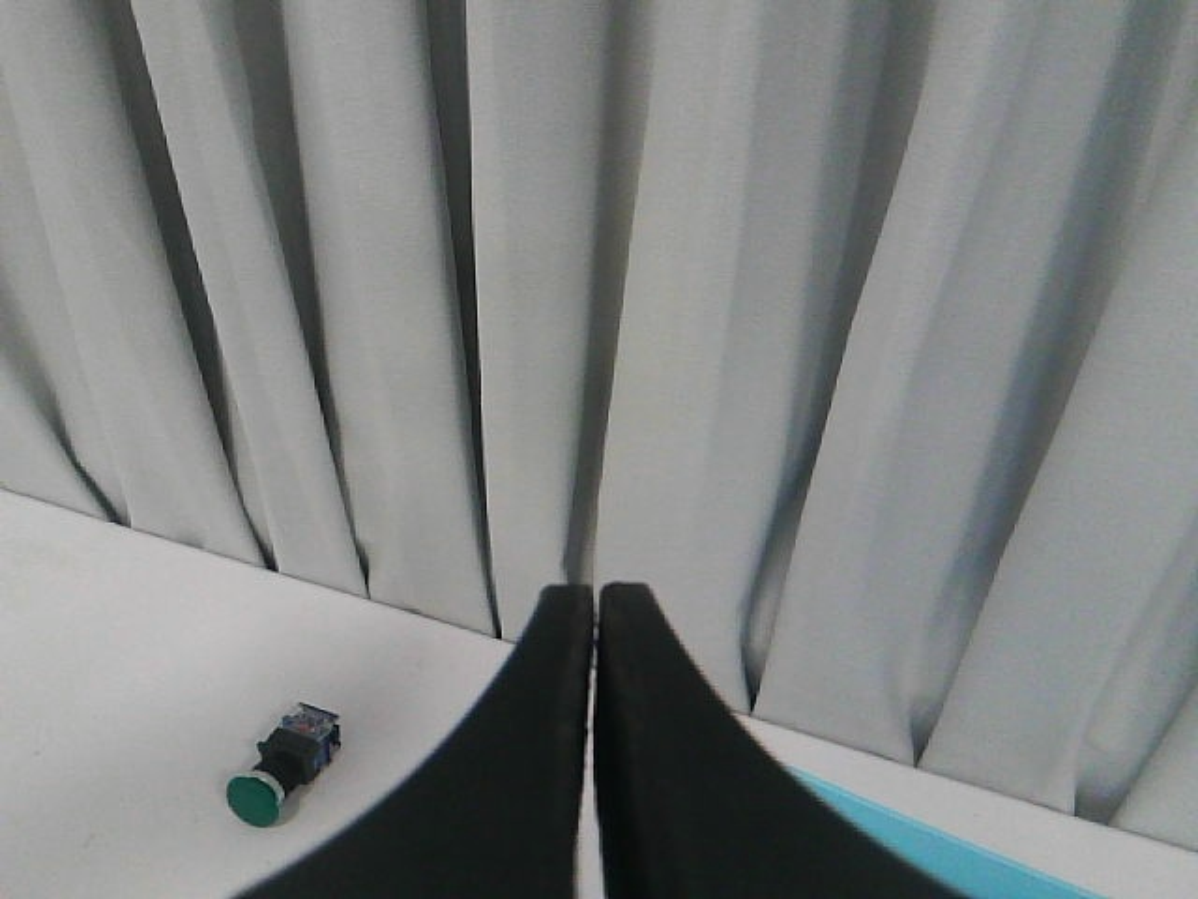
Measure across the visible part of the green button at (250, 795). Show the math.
Actual span: about 3.7 cm
Endpoints: (233, 778), (274, 819)
Span in the image = sqrt((274 - 233)^2 + (819 - 778)^2) = 58 px
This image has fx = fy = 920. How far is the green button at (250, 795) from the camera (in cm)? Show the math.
Depth = focal length * actual span / span in the image = 920 * 3.7 / 58 = 58.7 cm
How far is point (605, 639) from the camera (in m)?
0.097
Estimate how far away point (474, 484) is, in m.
0.658
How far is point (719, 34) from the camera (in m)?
0.431
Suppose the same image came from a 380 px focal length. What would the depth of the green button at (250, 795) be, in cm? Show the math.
Depth = focal length * actual span / span in the image = 380 * 3.7 / 58 = 24.2 cm
